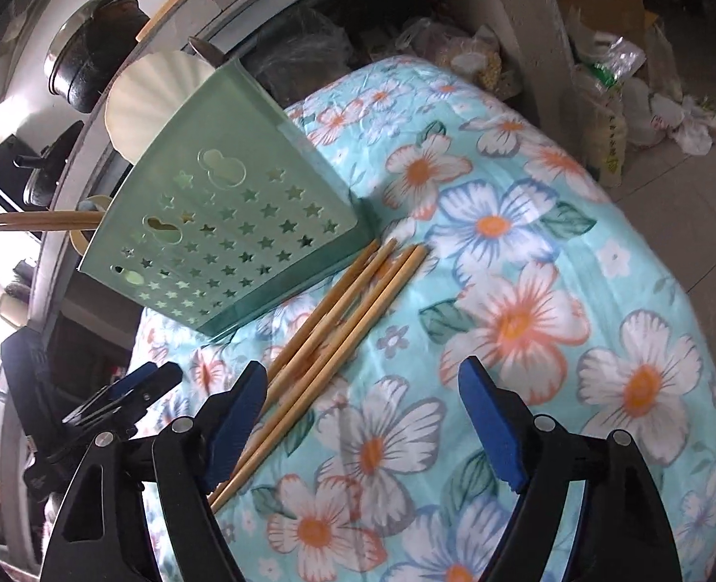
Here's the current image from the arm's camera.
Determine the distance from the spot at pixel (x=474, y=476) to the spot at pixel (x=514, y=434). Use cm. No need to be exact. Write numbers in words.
Five centimetres
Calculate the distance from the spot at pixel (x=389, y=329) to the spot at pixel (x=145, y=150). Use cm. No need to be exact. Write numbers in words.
Sixteen centimetres
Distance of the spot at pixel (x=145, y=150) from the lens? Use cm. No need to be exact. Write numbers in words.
Eleven centimetres
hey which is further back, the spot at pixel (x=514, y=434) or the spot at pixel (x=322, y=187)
The spot at pixel (x=322, y=187)
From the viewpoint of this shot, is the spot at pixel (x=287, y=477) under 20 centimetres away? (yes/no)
Yes
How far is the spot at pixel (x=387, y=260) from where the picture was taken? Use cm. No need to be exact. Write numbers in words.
Eighteen centimetres
